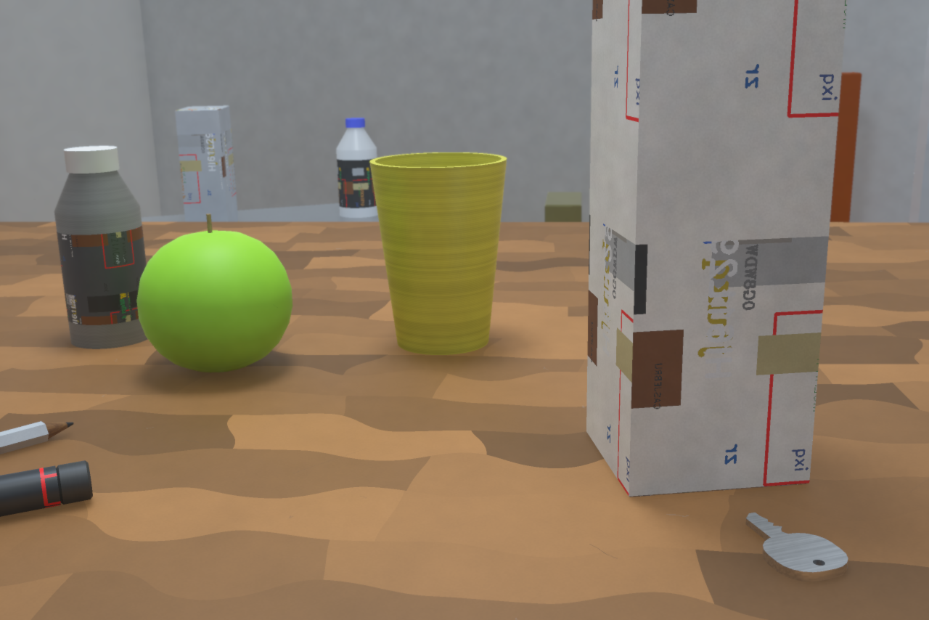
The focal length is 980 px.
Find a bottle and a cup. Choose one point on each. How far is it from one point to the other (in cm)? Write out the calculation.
Bottle: pixel (99, 250), depth ≈ 57.8 cm
Cup: pixel (440, 245), depth ≈ 54.4 cm
Gap across the image ≈ 20.2 cm
Depth gap = 57.8 - 54.4 = 3.4 cm
Total distance = sqrt(gap across the image^2 + depth gap^2) = sqrt(20.2^2 + 3.4^2) = 20.5 cm
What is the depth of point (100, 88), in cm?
414.6
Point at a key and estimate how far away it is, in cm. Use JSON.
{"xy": [798, 552], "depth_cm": 33.4}
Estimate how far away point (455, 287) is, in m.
0.56
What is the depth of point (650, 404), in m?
0.38
